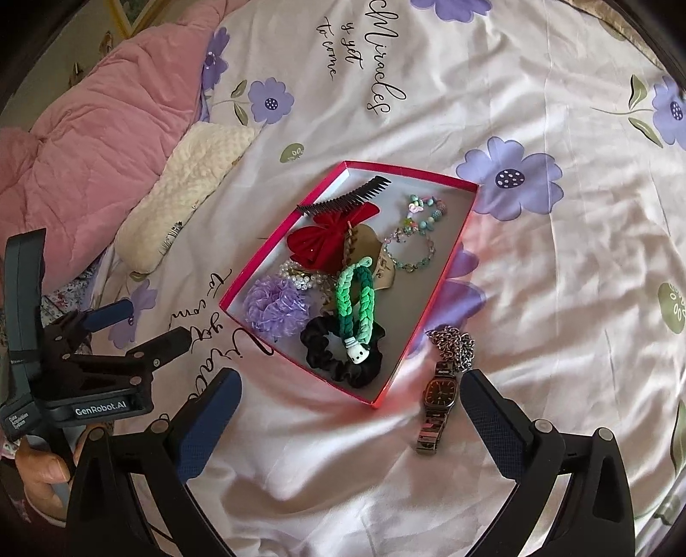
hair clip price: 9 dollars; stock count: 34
- How far is the wristwatch seen at [437, 399] from where the picture was taken, in centimeters?
- 20.0 cm.
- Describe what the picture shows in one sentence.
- A shallow red-edged box of hair accessories and bracelets lies on a floral bedsheet beside a wristwatch, with black gripper jaws reaching in from the edges of the view.
- How far back from the lens is the flowery bedsheet seen at [536, 274], in centimeters?
- 22.4 cm.
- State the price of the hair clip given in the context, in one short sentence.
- The hair clip costs 9 dollars.
- Say how far the cream pillow seen at [189, 189] is from the flowery bedsheet seen at [536, 274]. (in centimeters)
- 63.5 cm.
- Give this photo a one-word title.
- Accessories
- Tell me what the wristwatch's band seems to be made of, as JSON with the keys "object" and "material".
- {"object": "wristwatch band", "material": "metal"}
